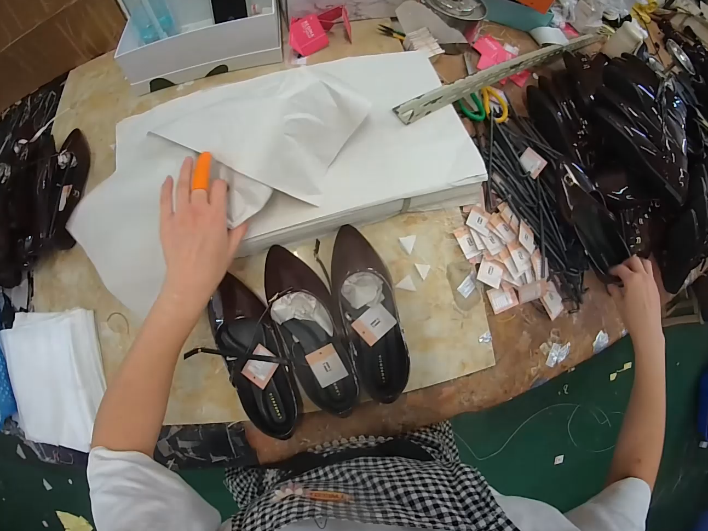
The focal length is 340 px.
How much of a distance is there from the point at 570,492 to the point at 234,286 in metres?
1.78

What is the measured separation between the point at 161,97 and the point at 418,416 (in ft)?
2.31

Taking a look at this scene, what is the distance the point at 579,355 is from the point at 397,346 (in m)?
0.36

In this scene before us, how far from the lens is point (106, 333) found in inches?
16.65

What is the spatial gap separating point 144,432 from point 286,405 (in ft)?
0.65

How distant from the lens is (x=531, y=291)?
48.9 cm

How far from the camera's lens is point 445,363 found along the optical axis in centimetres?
46.3

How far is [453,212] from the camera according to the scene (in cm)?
50.4

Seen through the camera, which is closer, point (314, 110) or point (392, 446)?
point (314, 110)

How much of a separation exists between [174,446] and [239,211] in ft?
1.25

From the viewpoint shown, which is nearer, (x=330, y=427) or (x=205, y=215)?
(x=205, y=215)

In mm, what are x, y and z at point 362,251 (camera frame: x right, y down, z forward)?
(11, -19, 458)

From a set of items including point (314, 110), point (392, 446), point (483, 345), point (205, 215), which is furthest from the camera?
point (483, 345)

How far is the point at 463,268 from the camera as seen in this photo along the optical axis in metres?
0.49

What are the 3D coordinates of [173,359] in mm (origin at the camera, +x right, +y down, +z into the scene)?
(-187, 101, 307)

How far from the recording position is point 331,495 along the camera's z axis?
0.26 m

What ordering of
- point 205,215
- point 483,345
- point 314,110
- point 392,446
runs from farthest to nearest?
point 483,345
point 392,446
point 314,110
point 205,215

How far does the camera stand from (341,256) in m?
0.45

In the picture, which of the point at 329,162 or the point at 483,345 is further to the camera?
the point at 483,345

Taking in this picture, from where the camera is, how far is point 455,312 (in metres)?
0.48

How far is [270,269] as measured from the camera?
445 millimetres

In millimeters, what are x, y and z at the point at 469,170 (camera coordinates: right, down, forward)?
(163, -132, 444)

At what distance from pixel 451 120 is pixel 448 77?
196 millimetres
